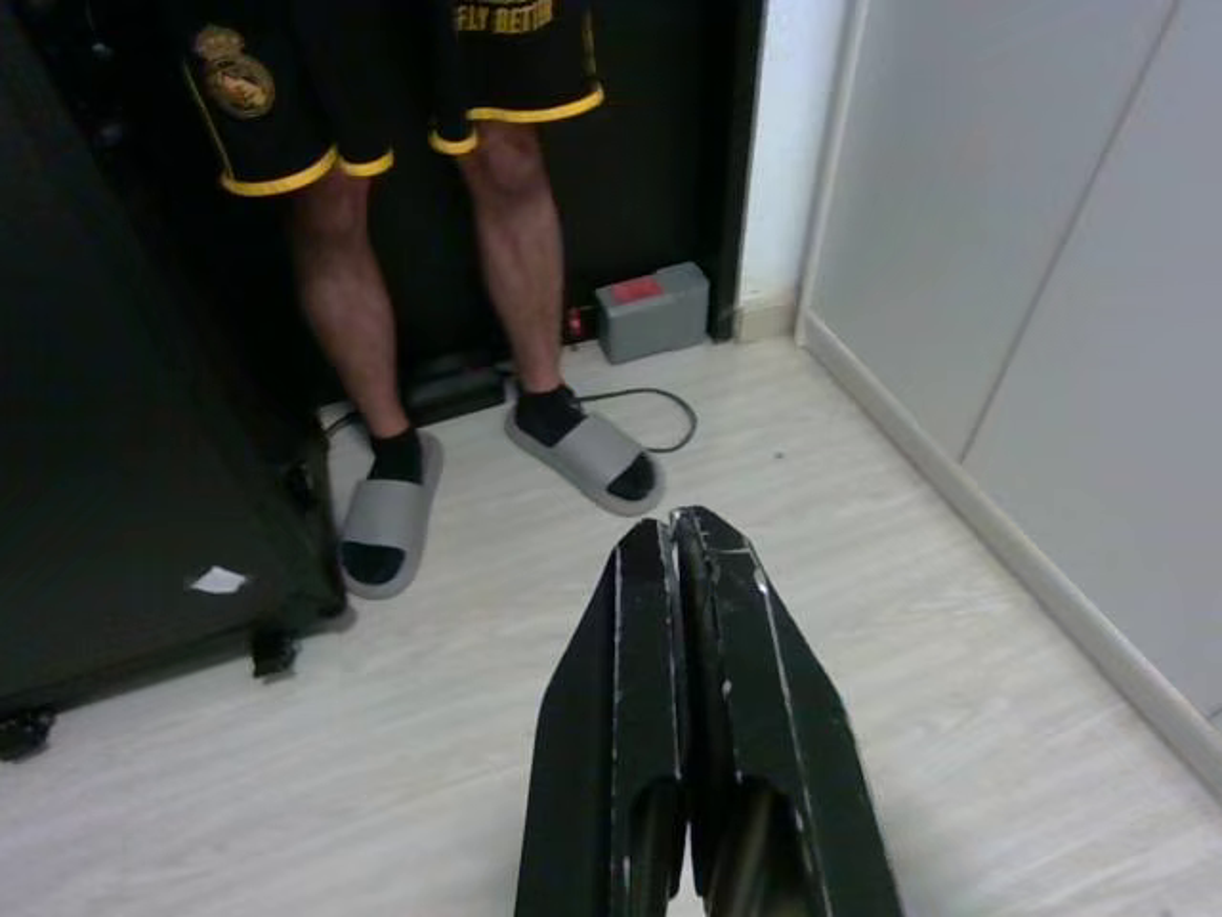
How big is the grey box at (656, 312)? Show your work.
Real size ≈ 17.5 cm
Endpoints: (600, 328), (707, 299)
Size in pixels = sqrt((707 - 600)^2 + (328 - 299)^2) = 111 px
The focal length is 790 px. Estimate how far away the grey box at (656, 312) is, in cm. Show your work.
Distance = focal length * real size / size in pixels = 790 * 17.5 / 111 = 124.5 cm
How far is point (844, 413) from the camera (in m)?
1.20
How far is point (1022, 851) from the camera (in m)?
0.78
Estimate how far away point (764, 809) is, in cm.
6.6
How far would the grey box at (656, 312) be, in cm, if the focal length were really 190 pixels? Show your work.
Distance = focal length * real size / size in pixels = 190 * 17.5 / 111 = 30.0 cm
